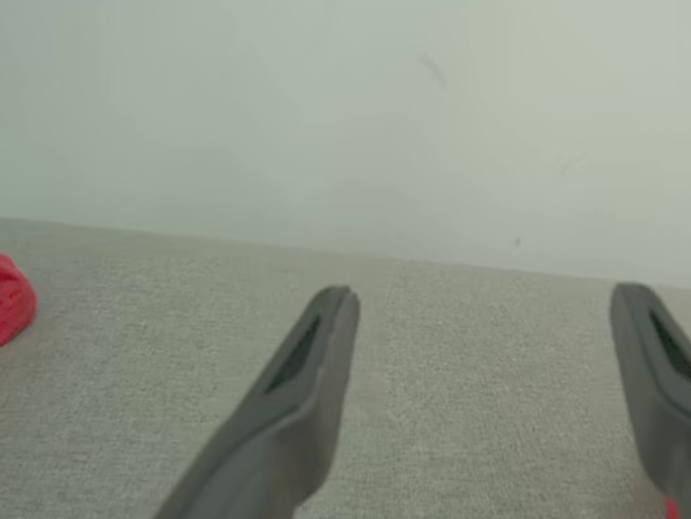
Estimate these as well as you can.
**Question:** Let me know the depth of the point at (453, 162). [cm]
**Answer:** 66.4 centimetres.

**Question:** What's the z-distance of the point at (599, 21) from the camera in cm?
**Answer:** 59.3 centimetres.

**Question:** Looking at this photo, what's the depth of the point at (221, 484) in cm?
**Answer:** 7.4 centimetres.

